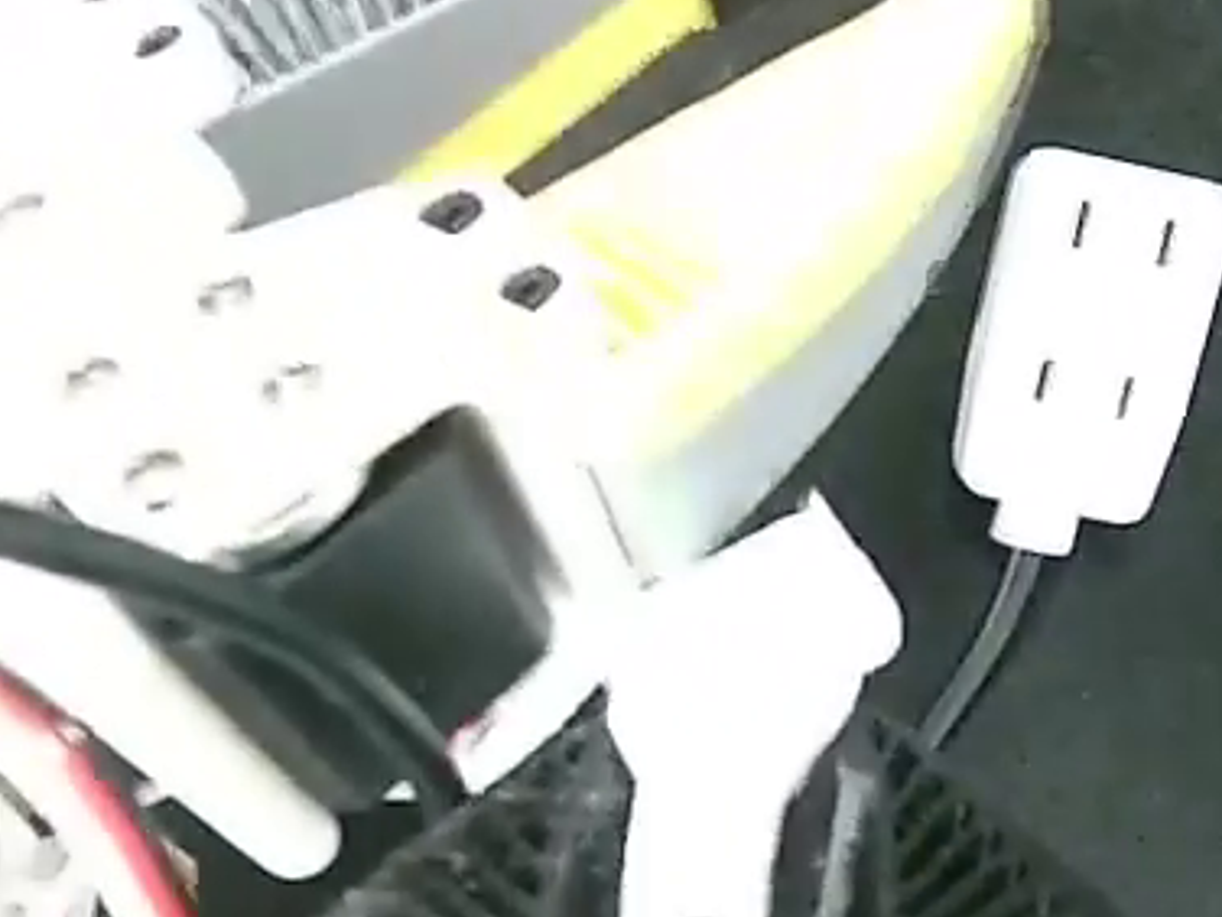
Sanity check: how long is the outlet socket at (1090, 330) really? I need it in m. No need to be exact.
0.06 meters.

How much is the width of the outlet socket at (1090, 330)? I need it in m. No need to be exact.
0.03 meters.

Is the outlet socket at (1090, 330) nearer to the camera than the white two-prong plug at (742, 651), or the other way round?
The white two-prong plug.

